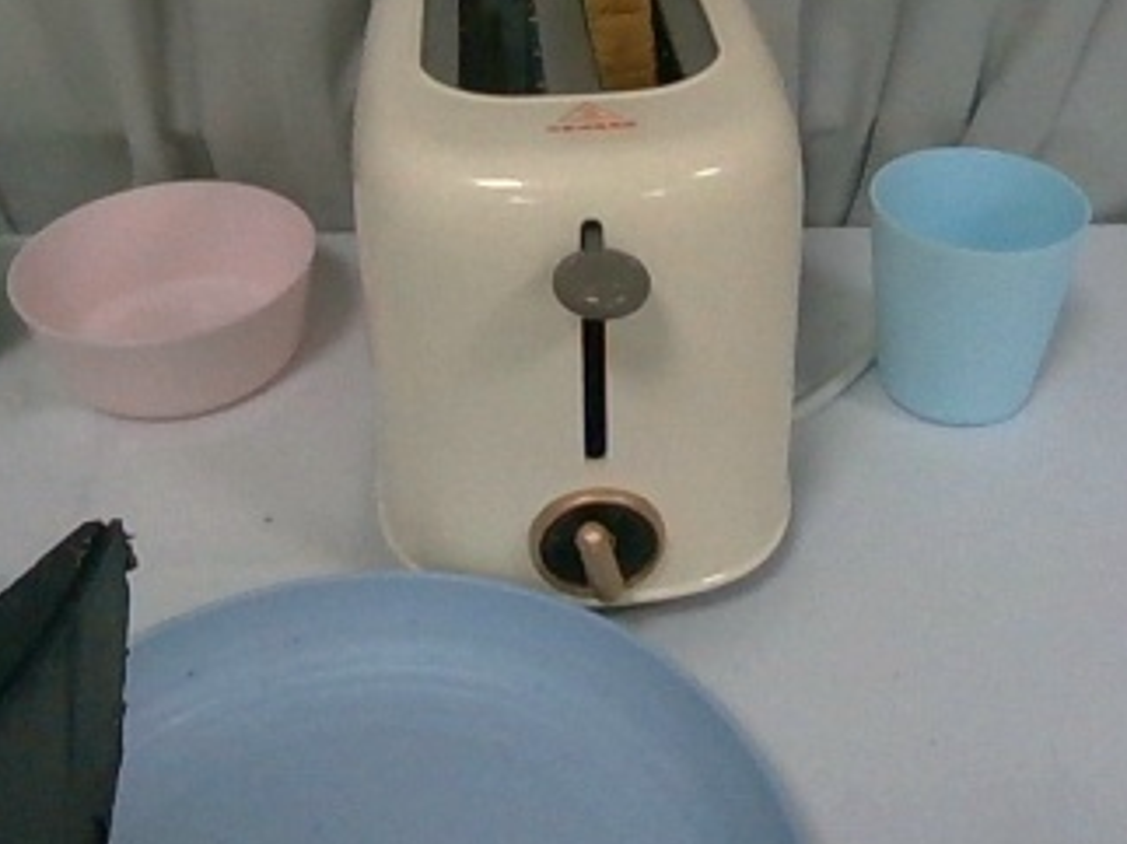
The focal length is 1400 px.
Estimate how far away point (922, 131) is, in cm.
59.2
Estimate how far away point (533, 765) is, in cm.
38.3
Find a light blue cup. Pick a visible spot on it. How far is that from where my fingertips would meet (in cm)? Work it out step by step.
Where the fingertips would meet: pixel (639, 530), depth ≈ 10.0 cm
Light blue cup: pixel (943, 337), depth ≈ 49.0 cm
Forward = object depth − fingertip depth = 49.0 − 10.0 = 39.0 cm
Right of the fingertips ≈ 13.7 cm
Down from the fingertips ≈ 2.0 cm
Distance = √(forward² + right² + down²) = √(39.0² + 13.7² + 2.0²) = 41.4 cm
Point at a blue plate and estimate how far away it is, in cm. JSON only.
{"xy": [425, 803], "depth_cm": 37.5}
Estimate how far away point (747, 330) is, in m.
0.387
